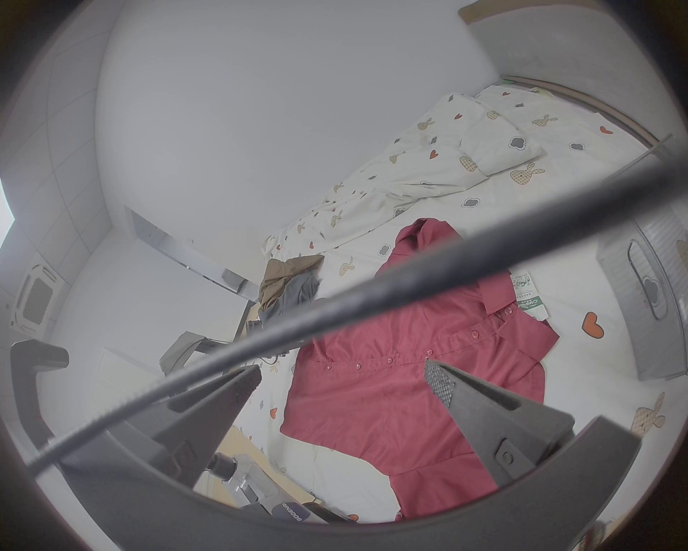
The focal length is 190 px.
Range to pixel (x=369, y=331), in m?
Approx. 0.447m

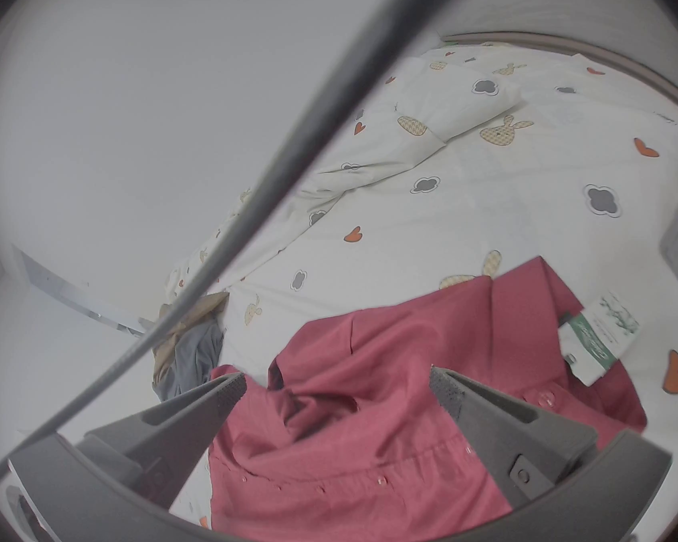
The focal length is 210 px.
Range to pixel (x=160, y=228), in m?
Approx. 0.956m

